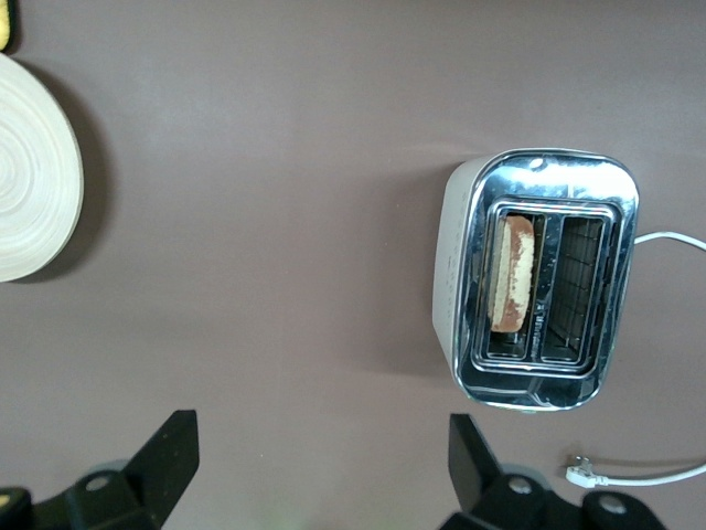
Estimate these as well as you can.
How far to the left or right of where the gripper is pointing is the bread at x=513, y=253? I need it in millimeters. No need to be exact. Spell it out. Right one hundred forty-four millimetres.
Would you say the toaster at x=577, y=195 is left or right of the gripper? Right.
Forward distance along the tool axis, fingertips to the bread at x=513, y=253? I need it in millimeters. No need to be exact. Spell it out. One hundred ninety-eight millimetres.
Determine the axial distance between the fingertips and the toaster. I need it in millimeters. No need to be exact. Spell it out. Two hundred nineteen millimetres.
